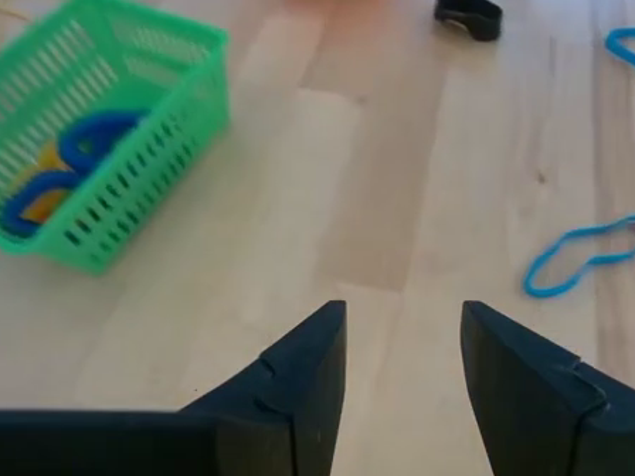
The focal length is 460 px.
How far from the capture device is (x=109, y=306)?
24.5cm

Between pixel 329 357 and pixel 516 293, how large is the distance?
0.564 ft

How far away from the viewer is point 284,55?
12.96 inches

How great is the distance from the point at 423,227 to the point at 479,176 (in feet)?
0.159

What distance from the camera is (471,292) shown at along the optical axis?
0.733 feet

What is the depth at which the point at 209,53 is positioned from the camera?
0.874 ft

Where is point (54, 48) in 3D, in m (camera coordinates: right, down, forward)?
(-0.154, -0.112, 0.285)

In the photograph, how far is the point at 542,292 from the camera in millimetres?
216

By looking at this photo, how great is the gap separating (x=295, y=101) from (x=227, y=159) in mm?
61

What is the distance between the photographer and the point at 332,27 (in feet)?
1.116

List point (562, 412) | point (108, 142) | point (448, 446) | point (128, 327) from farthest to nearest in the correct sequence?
1. point (108, 142)
2. point (128, 327)
3. point (448, 446)
4. point (562, 412)

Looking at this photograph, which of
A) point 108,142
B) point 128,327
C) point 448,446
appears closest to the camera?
point 448,446

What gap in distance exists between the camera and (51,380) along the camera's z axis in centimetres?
22.9

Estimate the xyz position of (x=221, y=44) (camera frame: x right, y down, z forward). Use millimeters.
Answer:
(-50, -103, 250)

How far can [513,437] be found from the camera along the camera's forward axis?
0.074 m

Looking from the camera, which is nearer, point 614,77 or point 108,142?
point 108,142

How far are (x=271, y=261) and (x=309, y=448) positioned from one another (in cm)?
18.2

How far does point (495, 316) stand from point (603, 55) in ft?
0.963

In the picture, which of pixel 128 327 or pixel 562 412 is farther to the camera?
pixel 128 327

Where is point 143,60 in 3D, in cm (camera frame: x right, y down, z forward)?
(-11.0, -11.4, 30.4)

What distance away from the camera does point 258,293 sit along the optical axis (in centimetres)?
23.8

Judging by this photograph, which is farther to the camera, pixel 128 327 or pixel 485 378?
pixel 128 327

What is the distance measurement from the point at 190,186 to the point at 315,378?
0.230m
